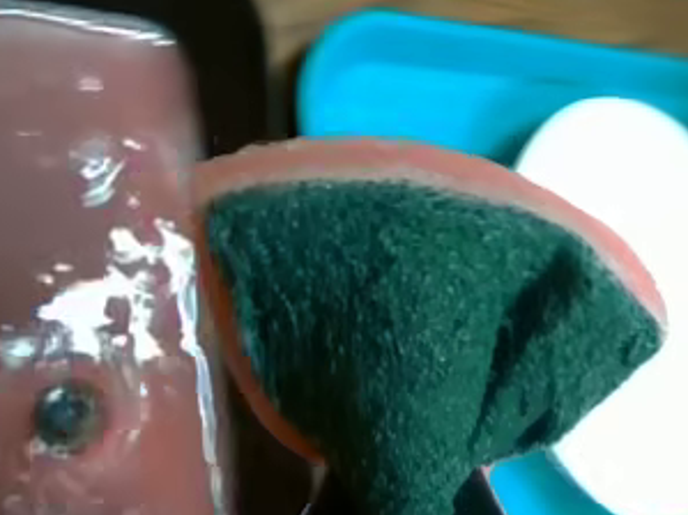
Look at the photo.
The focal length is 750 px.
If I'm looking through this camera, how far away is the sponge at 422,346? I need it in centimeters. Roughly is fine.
About 8 cm.
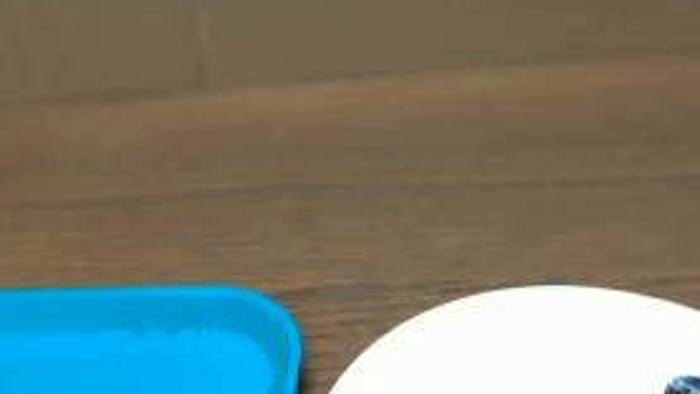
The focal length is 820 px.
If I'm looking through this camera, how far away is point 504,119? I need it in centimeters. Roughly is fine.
About 53 cm.
